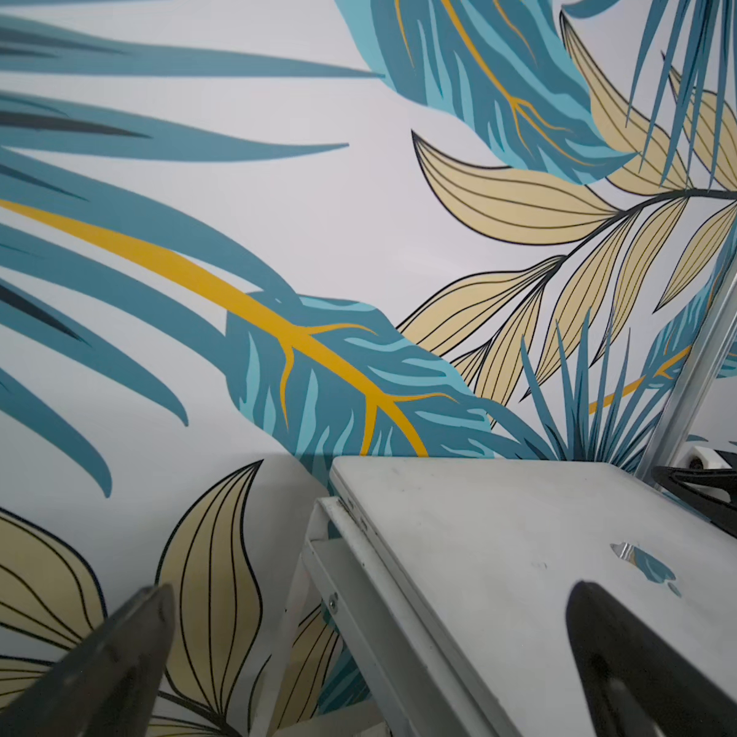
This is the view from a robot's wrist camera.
How far to the left or right of where the gripper is pointing is the shiny apple logo located at (632, 554)?
Best guess: 15.5 cm to the right.
What distance along the pointing axis separates the jaws from the shiny apple logo located at (632, 554)?
Looks like 10.7 cm.
